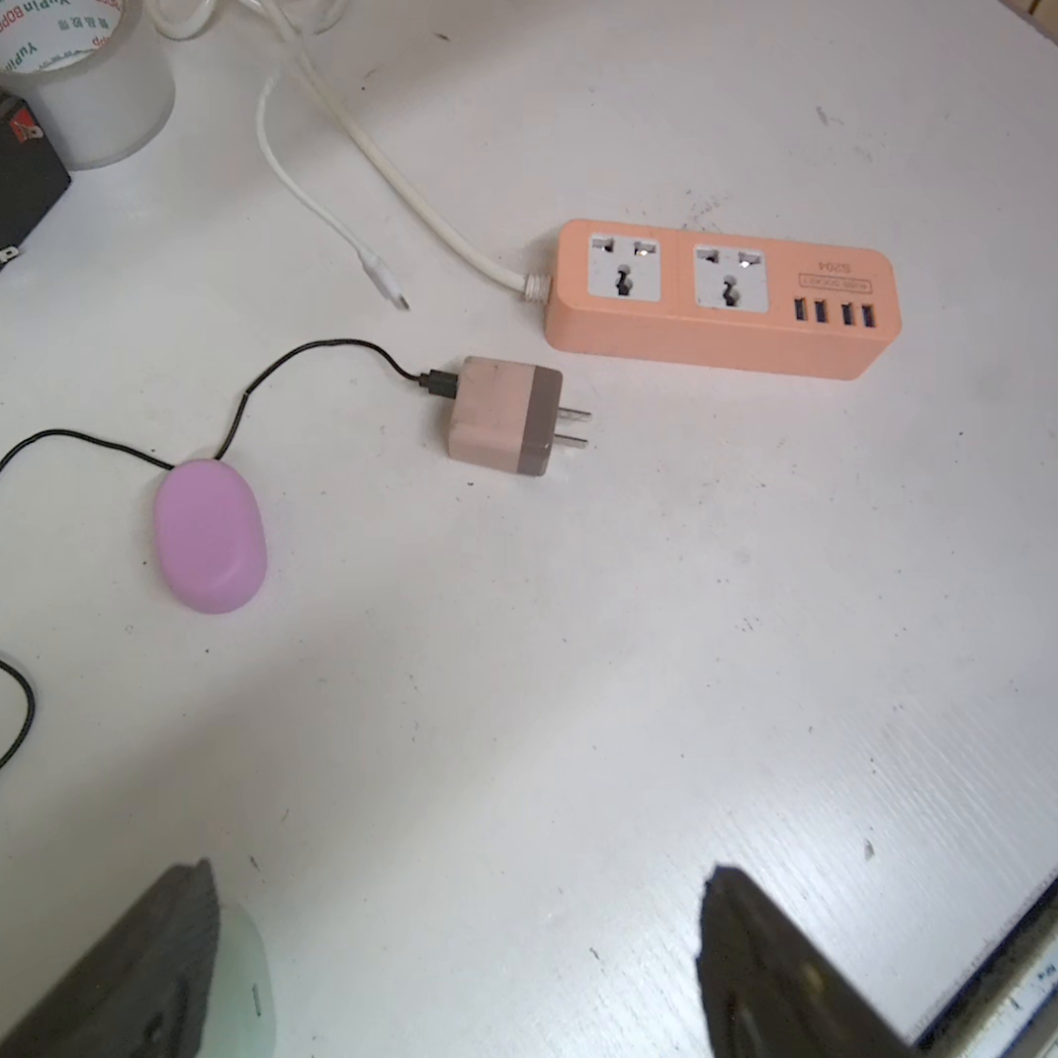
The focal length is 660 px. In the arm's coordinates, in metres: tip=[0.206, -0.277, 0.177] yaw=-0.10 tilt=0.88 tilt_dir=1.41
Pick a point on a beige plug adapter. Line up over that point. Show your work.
Beige plug adapter: at (502, 415)
Going straight down, the gripper lands at: (425, 856)
Gap right in the picture ≈ 0.030 m
Gap up in the picture ≈ 0.161 m
Picture right, in the arm's axes = (cos(yaw), sin(yaw)) = (cos(-0.10), sin(-0.10)) = (0.995, -0.100)
Picture up, in the arm's axes = (-sin(yaw), cos(yaw)) = (0.100, 0.995)
Move = gap right * picture right + gap up * picture up = 0.030 * (0.995, -0.100) + 0.161 * (0.100, 0.995) = (0.046, 0.157) m
Target = tip + move = (0.206, -0.277) + (0.046, 0.157) = (0.252, -0.120) m
Distance to move = sqrt(0.046^2 + 0.157^2) = 0.164 m
Lined up to begin with (within 0.02 m)? 0.164 >= 0.02, so no
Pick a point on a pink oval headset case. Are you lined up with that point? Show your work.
Pink oval headset case: at (211, 536)
Going straight down, the gripper lands at: (425, 856)
Gap right in the picture ≈ -0.086 m
Gap up in the picture ≈ 0.108 m
Picture right, in the arm's axes = (cos(yaw), sin(yaw)) = (cos(-0.10), sin(-0.10)) = (0.995, -0.100)
Picture up, in the arm's axes = (-sin(yaw), cos(yaw)) = (0.100, 0.995)
Move = gap right * picture right + gap up * picture up = -0.086 * (0.995, -0.100) + 0.108 * (0.100, 0.995) = (-0.075, 0.116) m
Target = tip + move = (0.206, -0.277) + (-0.075, 0.116) = (0.131, -0.161) m
Distance to move = sqrt((-0.075)^2 + 0.116^2) = 0.138 m
Lined up (within 0.02 m)? 0.138 >= 0.02, so no
